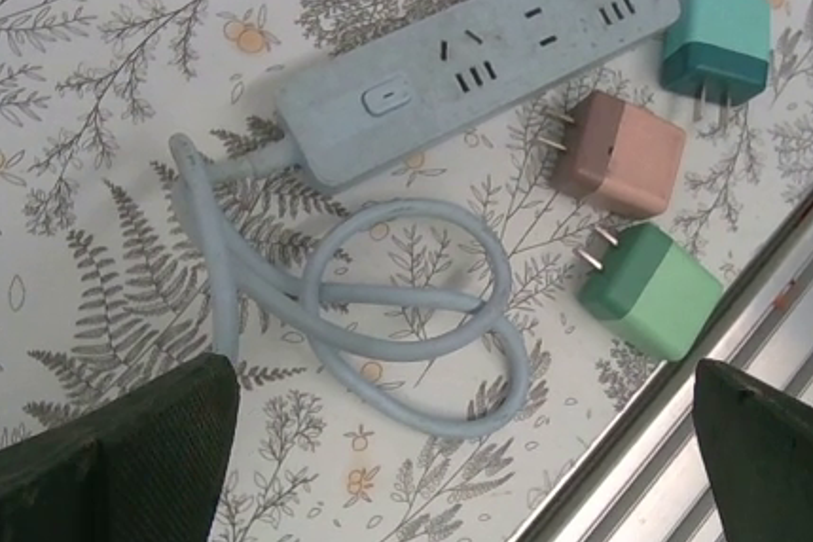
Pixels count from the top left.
**The green plug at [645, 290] is fixed in place; which horizontal direction should the grey-blue power strip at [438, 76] be shifted to reach it?**
Right.

**The grey-blue power strip is the goal: which vertical direction on screen gets the green plug there?**
Up.

**Can you tell me whether moving the gripper 0.05 metres forward would bring its fingertips beyond the green plug?**
No.

